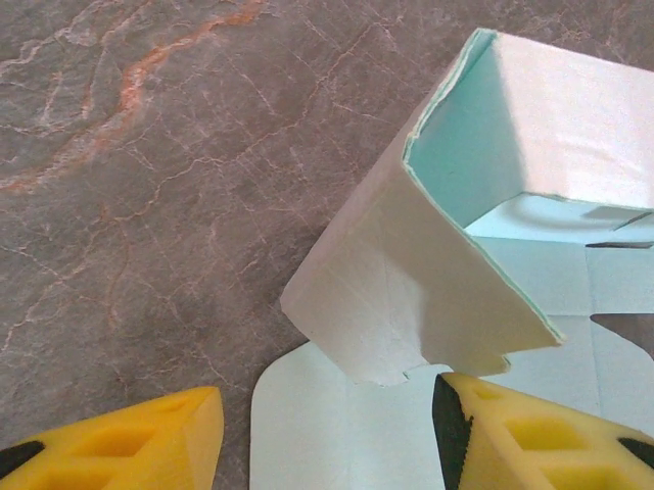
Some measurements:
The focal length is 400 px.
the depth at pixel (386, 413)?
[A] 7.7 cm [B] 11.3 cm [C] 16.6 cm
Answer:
C
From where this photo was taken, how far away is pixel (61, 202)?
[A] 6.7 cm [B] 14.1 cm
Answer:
B
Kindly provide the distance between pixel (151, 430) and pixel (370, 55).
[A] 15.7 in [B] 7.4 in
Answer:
B
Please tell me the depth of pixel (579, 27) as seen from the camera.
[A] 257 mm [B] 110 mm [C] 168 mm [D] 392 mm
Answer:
A
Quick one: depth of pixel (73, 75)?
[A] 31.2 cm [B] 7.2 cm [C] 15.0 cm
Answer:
C
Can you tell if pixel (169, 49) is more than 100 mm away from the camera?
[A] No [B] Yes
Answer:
B
